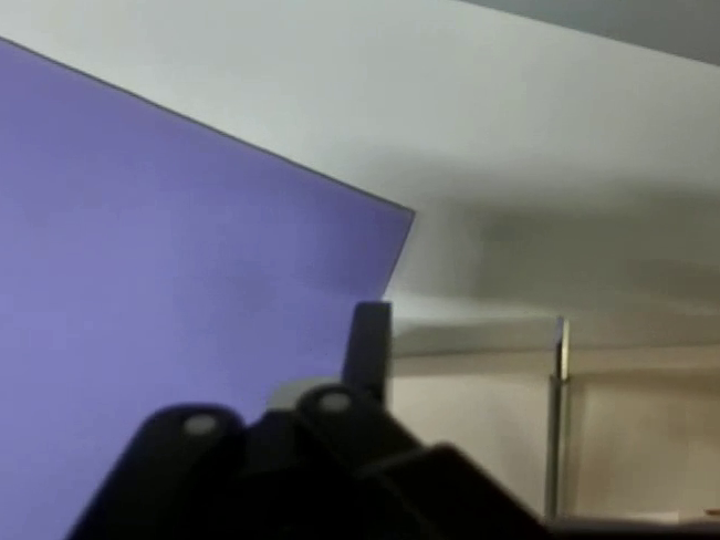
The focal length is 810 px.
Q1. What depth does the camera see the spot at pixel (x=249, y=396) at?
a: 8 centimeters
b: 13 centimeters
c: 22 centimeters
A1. c

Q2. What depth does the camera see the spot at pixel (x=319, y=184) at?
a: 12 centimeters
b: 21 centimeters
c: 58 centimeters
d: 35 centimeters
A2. b

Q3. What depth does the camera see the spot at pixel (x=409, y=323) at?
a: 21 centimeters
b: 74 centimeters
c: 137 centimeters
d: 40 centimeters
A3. a

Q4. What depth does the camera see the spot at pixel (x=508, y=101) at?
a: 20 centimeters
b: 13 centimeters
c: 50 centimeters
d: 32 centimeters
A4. a

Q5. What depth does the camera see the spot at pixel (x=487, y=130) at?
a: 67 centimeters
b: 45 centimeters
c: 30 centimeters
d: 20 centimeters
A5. d

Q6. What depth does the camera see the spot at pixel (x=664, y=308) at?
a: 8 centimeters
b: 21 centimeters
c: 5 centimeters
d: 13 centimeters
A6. b

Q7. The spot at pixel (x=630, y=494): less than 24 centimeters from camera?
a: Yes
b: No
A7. a

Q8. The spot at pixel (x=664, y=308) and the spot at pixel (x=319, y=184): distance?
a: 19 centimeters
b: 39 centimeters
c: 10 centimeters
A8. c

